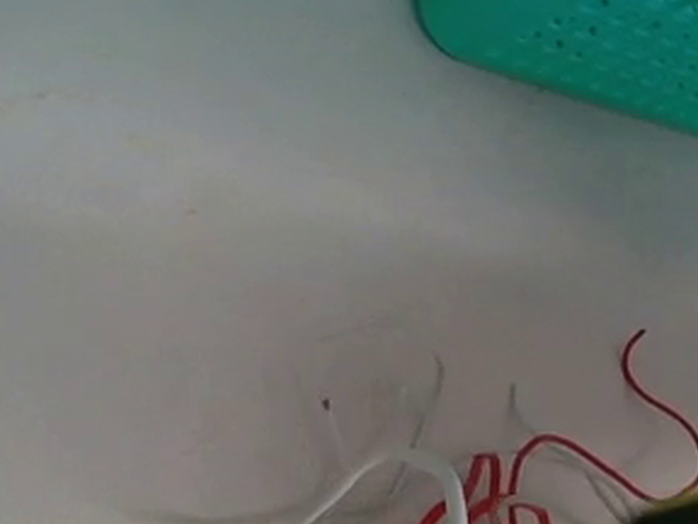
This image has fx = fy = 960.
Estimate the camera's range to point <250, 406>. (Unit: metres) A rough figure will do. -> 0.23 metres
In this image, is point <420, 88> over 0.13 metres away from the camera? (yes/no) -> yes
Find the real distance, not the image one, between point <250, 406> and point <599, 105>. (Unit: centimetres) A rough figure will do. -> 18 centimetres
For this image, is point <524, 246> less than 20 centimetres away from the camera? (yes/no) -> no
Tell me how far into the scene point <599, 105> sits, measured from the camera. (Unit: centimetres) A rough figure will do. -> 34 centimetres
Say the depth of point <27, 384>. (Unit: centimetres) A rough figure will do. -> 21 centimetres
